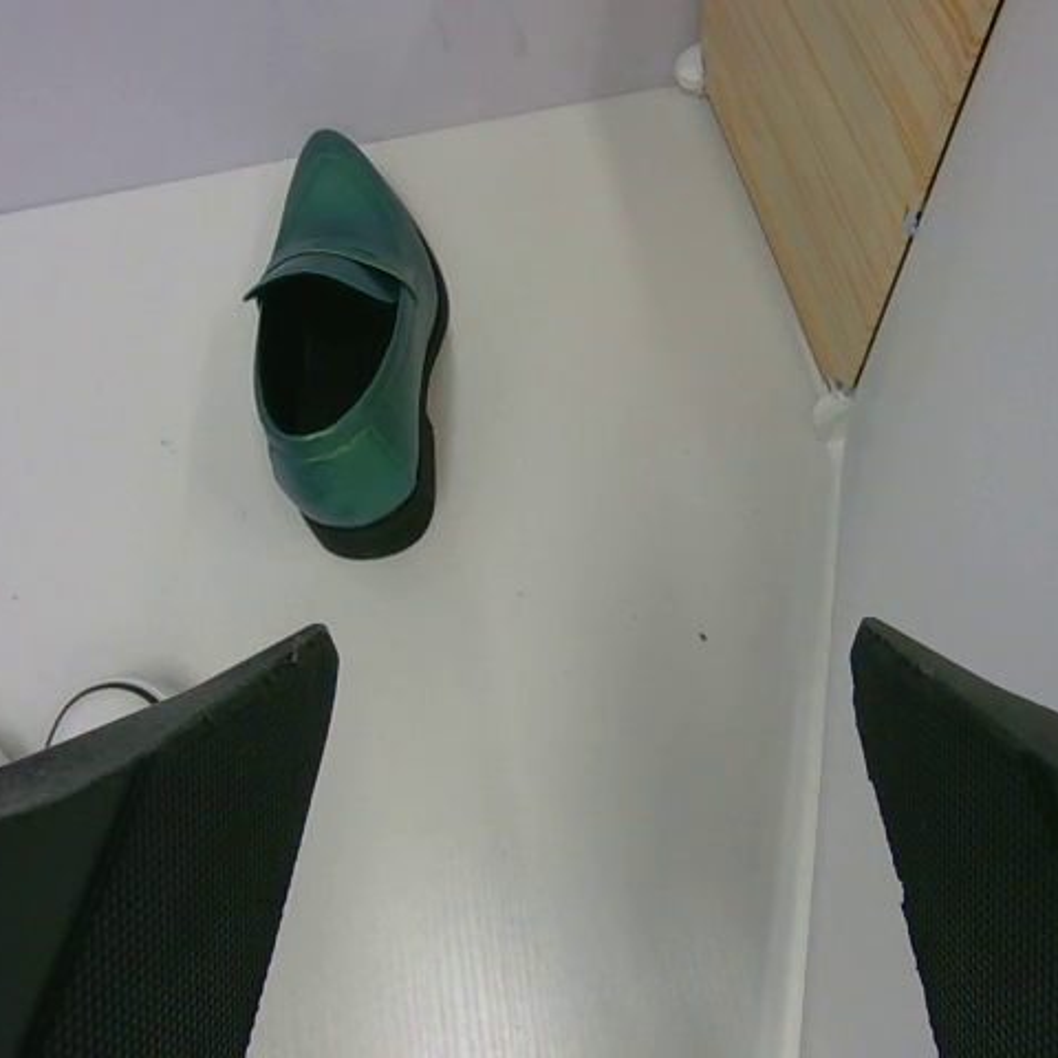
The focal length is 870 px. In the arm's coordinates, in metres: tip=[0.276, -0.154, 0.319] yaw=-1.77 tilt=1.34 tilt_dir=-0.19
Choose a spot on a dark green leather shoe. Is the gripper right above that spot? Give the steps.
Dark green leather shoe: at (351, 292)
Going straight down, the gripper lands at: (616, 851)
Error right in the image: about -0.144 m
Error up in the image: about 0.288 m
Image right, in the arm's axes = (cos(yaw), sin(yaw)) = (cos(-1.77), sin(-1.77)) = (-0.198, -0.980)
Image up, in the arm's axes = (-sin(yaw), cos(yaw)) = (0.980, -0.198)
Move = error right * image right + error up * image up = -0.144 * (-0.198, -0.980) + 0.288 * (0.980, -0.198) = (0.311, 0.084) m
Goal = tip + move = (0.276, -0.154) + (0.311, 0.084) = (0.587, -0.070) m
Distance to move = sqrt(0.311^2 + 0.084^2) = 0.322 m
Lined up (within 0.02 m)? 0.322 >= 0.02, so no
